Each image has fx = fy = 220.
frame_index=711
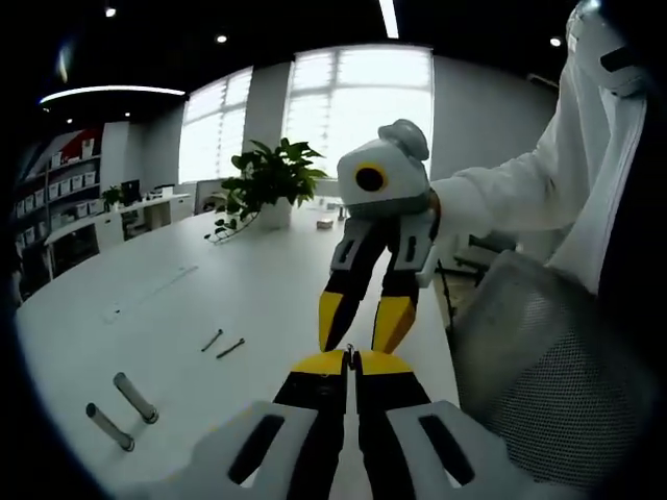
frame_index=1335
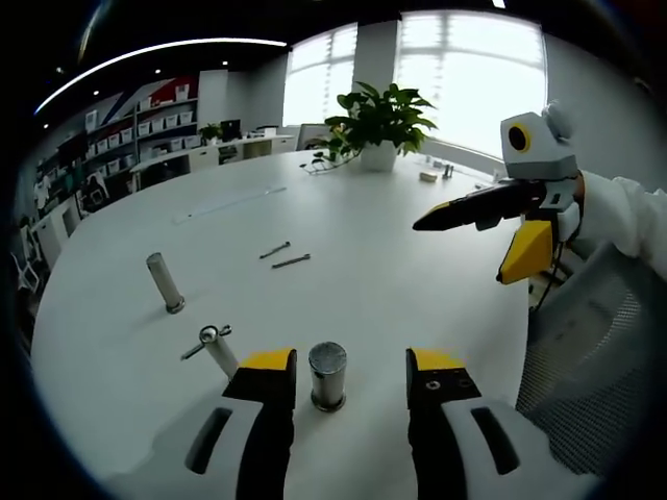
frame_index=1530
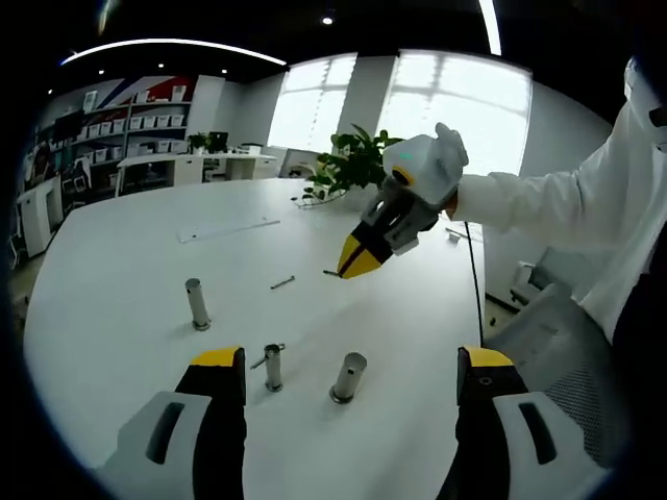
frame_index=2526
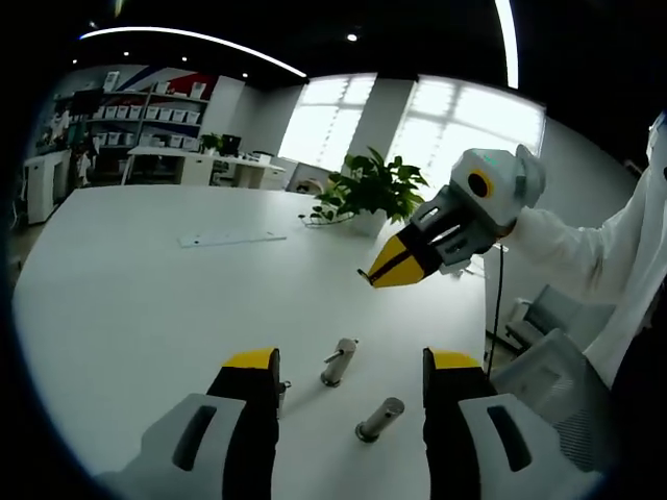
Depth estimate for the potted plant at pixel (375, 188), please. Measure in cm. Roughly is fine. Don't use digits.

eighty-four centimetres

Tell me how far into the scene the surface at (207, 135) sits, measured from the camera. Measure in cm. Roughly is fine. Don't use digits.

two hundred forty-one centimetres

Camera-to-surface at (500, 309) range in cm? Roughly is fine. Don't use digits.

one hundred ninety-five centimetres

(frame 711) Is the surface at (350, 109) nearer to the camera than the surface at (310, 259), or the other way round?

the surface at (310, 259)

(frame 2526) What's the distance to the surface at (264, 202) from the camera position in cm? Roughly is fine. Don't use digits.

eighty-eight centimetres

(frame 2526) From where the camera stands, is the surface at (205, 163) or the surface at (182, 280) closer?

the surface at (182, 280)

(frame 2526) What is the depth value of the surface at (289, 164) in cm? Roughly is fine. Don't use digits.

three hundred eighty-three centimetres

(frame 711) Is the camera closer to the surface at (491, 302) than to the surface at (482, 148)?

yes

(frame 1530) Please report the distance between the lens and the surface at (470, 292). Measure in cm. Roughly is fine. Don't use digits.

forty-eight centimetres

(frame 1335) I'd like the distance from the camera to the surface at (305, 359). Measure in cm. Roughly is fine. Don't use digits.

sixteen centimetres

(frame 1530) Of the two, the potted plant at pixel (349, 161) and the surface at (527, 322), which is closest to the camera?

the surface at (527, 322)

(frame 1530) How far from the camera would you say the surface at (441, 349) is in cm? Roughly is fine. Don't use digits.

twenty-nine centimetres

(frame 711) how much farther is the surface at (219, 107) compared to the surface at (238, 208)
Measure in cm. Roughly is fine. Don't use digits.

one hundred eighty-four centimetres

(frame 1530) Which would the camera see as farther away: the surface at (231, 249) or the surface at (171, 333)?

the surface at (231, 249)

